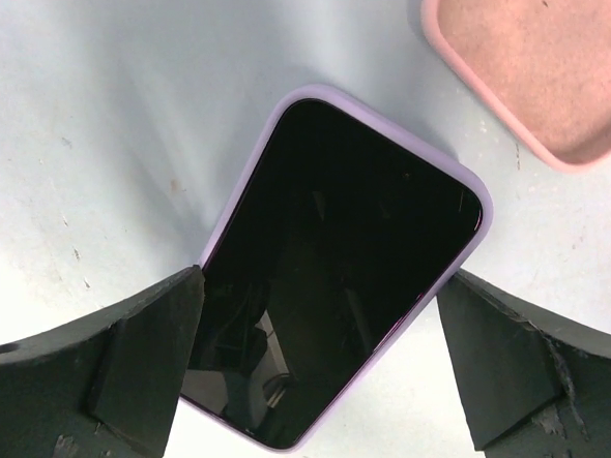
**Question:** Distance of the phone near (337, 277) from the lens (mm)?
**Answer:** About 145 mm

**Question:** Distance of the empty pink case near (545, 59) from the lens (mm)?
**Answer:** About 115 mm

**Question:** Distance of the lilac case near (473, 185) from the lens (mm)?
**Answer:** About 124 mm

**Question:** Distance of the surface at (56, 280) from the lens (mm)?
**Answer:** About 174 mm

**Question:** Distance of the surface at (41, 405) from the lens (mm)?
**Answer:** About 67 mm

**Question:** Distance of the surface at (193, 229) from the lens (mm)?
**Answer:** About 157 mm

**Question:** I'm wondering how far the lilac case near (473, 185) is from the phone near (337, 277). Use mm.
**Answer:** About 56 mm

